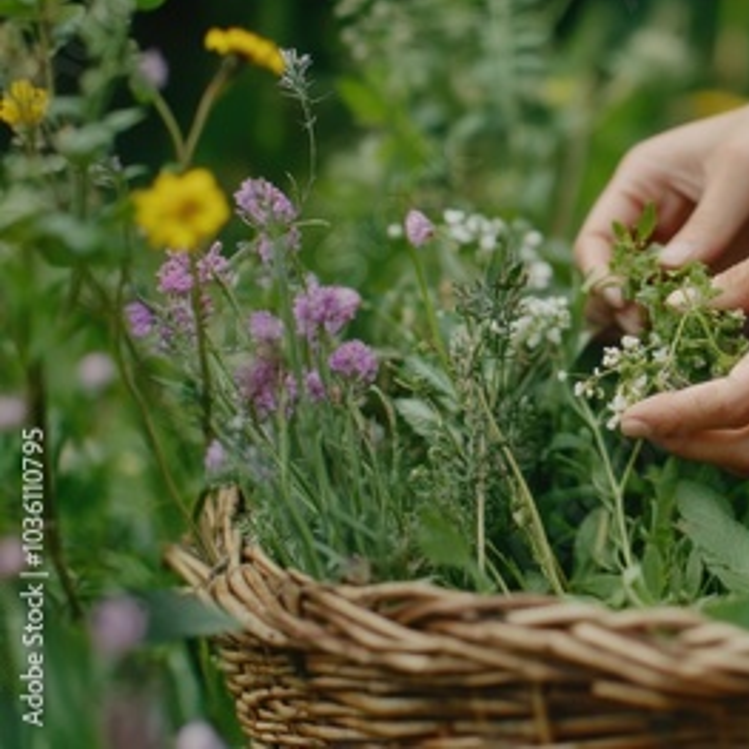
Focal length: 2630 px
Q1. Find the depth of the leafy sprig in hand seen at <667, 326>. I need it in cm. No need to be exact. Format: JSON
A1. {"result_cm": 101}

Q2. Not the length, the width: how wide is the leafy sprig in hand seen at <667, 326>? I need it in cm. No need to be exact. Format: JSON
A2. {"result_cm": 6}

